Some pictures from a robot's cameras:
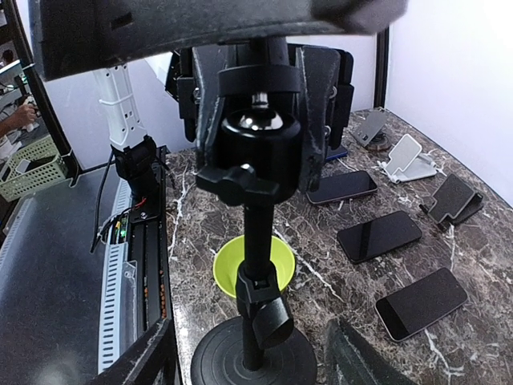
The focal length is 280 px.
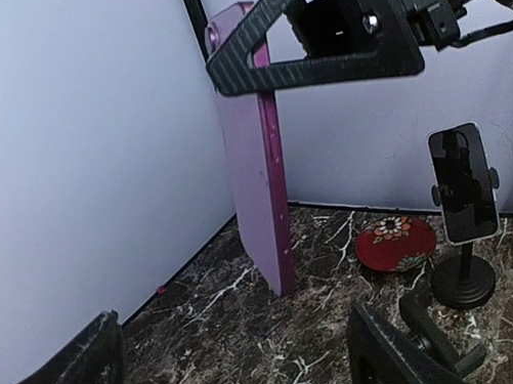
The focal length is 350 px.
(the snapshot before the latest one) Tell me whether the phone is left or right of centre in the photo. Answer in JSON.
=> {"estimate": "right"}
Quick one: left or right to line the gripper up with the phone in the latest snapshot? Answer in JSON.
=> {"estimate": "right"}
